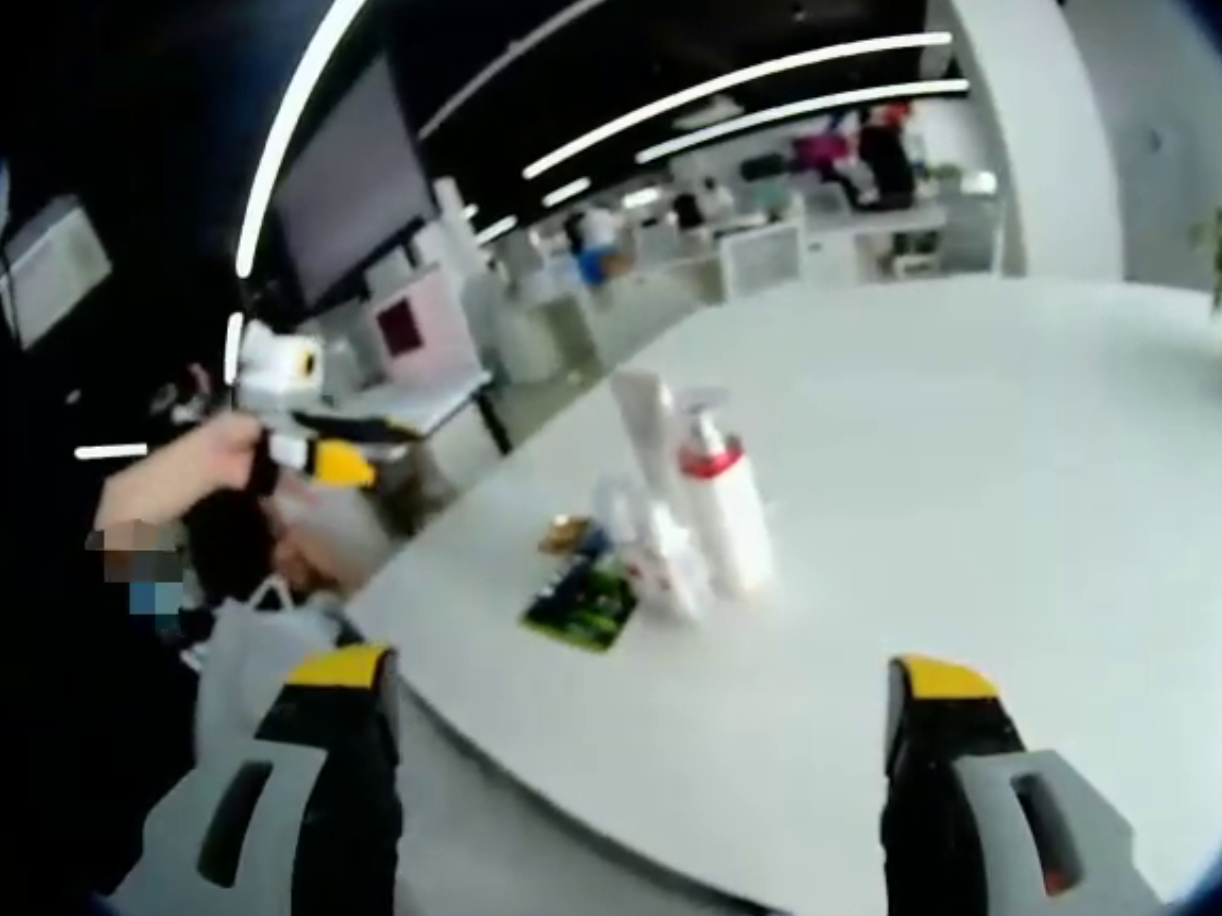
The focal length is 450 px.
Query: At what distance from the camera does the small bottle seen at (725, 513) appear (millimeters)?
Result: 302
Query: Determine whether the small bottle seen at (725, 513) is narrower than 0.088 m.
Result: yes
